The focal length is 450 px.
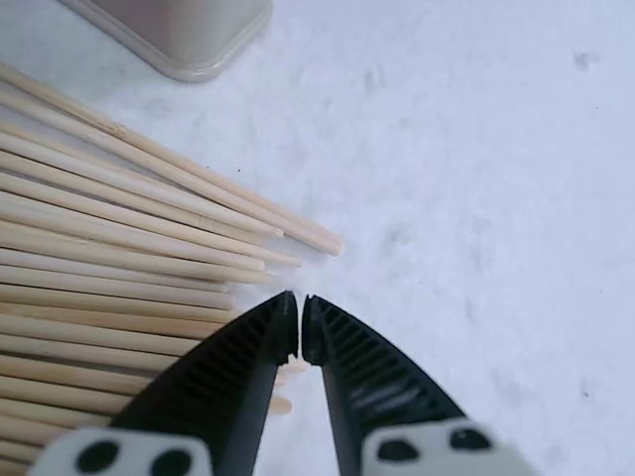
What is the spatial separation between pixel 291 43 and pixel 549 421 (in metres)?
0.216

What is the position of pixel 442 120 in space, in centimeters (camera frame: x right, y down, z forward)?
(6.1, -6.3, 23.9)

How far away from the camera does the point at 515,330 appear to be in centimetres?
20.8

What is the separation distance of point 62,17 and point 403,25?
17.2cm

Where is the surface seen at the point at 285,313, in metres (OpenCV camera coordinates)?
(-0.012, 0.021, 0.126)

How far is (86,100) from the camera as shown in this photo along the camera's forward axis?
18.5 centimetres

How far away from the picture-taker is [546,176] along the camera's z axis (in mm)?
247

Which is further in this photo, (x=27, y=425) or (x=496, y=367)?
(x=496, y=367)

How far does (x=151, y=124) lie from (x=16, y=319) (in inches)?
3.54

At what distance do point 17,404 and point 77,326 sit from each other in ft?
0.095

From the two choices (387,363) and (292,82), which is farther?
(292,82)

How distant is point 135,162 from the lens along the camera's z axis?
0.180 meters

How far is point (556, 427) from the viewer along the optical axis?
0.198 meters

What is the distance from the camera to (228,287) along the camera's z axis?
178 millimetres

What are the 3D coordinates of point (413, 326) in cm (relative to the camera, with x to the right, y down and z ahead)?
(3.7, 3.8, 19.3)

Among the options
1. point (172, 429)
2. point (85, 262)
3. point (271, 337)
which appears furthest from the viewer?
point (85, 262)

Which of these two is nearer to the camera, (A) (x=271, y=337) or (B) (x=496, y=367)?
(A) (x=271, y=337)

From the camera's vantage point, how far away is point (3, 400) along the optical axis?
14.1 centimetres

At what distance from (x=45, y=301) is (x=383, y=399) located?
0.128 m

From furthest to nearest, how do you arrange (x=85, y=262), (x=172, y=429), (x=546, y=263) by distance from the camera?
(x=546, y=263) > (x=85, y=262) > (x=172, y=429)

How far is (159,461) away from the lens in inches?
2.83

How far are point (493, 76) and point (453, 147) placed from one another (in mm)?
63

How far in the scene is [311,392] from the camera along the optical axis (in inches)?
6.83
